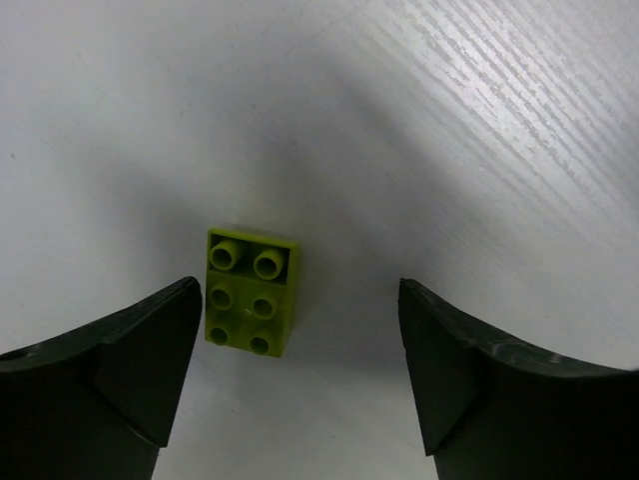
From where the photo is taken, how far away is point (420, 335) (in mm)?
116

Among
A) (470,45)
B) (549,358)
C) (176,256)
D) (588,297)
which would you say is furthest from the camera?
(176,256)

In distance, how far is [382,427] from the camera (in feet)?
0.58

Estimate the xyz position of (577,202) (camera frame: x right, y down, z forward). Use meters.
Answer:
(0.088, -0.014, 0.128)

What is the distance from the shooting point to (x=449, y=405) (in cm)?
9.2

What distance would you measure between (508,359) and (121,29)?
15.6 centimetres

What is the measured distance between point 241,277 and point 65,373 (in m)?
0.07

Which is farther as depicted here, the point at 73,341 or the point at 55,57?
the point at 55,57

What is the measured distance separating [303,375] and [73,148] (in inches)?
5.30

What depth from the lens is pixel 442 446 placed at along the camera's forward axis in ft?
0.32

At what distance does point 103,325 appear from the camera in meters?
0.10

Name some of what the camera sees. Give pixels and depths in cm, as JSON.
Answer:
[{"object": "yellow-green lego", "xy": [252, 292], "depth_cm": 14.2}]

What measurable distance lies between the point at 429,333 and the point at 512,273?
5.5cm

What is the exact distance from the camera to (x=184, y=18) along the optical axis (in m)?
0.13

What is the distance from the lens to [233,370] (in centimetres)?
18.1

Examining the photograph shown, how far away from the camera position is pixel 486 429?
73 mm

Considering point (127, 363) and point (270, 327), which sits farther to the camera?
point (270, 327)

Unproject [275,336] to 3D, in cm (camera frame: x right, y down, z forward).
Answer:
(-1.4, 3.5, 14.8)
